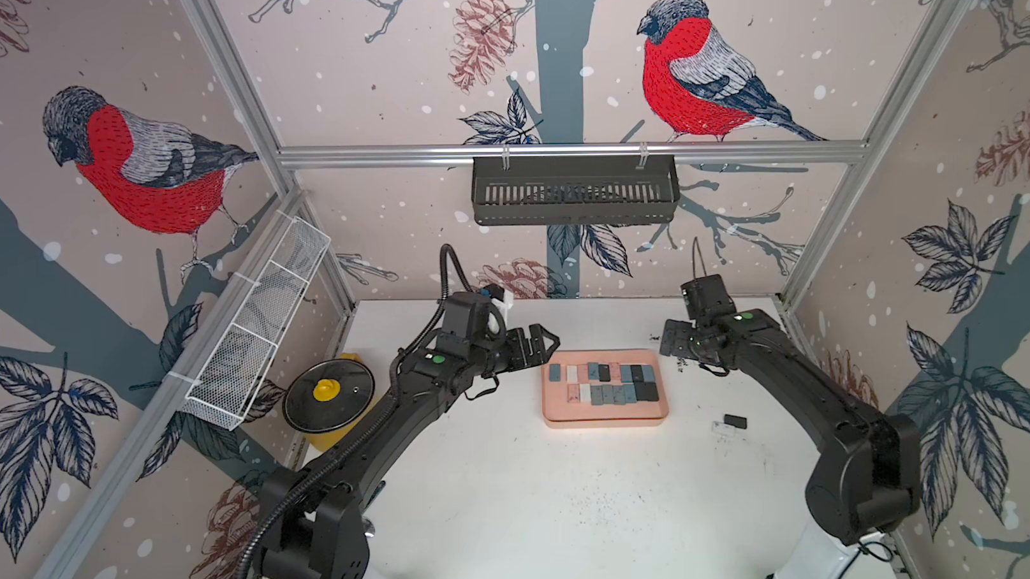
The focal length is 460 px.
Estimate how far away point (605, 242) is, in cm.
115.2
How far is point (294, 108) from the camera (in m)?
0.898
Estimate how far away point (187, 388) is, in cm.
65.4
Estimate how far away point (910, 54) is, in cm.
80.9
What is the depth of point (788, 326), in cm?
119.9
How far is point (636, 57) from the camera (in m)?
0.838
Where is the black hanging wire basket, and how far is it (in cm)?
(521, 194), 107.8 cm
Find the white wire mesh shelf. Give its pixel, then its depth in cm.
(227, 386), 80.1 cm
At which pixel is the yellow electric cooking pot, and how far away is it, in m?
(323, 397), 0.882 m
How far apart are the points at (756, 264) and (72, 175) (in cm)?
129.2
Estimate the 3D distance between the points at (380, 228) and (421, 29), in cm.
43.8
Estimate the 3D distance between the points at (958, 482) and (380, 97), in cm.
119.9
